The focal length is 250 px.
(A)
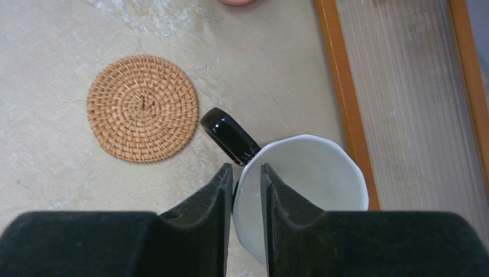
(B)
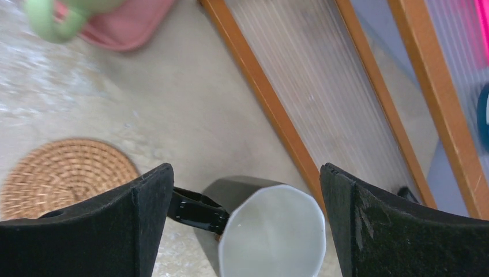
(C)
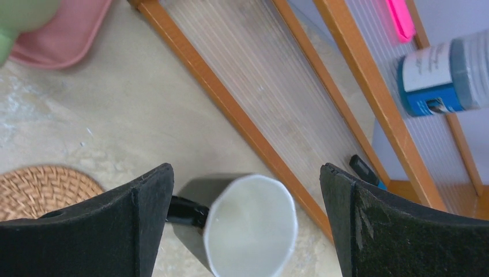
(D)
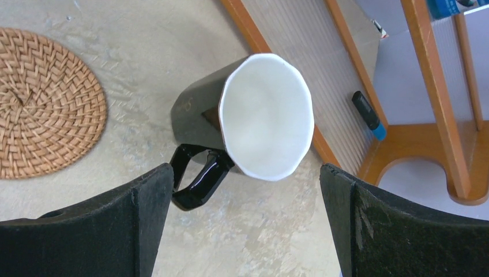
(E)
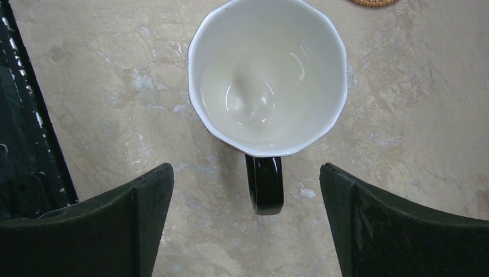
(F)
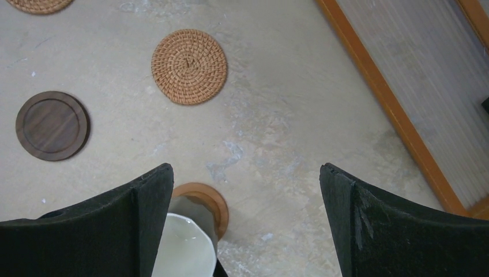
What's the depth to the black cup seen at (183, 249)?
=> around 224 millimeters
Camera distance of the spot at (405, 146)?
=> around 348 millimeters
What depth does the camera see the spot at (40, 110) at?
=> around 317 millimeters
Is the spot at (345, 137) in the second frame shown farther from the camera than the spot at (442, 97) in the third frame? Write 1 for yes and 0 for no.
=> 1
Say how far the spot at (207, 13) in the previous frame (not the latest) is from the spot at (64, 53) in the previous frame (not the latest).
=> around 136 millimeters
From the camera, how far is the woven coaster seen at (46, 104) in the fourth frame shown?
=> around 175 millimeters
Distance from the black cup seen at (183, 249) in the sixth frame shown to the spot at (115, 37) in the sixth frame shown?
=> around 282 millimeters
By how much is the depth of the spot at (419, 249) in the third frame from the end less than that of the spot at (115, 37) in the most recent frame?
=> 264 millimeters
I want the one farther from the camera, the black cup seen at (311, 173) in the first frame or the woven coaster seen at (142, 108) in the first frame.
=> the woven coaster
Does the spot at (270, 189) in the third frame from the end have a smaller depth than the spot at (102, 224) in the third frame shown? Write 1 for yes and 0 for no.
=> 0
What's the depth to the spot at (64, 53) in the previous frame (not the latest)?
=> around 225 millimeters
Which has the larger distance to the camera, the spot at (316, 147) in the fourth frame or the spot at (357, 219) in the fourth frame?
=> the spot at (316, 147) in the fourth frame
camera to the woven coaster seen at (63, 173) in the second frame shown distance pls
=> around 202 millimeters
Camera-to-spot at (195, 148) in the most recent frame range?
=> around 333 millimeters
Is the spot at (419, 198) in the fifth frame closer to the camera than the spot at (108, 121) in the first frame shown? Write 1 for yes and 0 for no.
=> 0
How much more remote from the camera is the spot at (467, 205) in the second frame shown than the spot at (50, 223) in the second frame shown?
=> around 137 millimeters
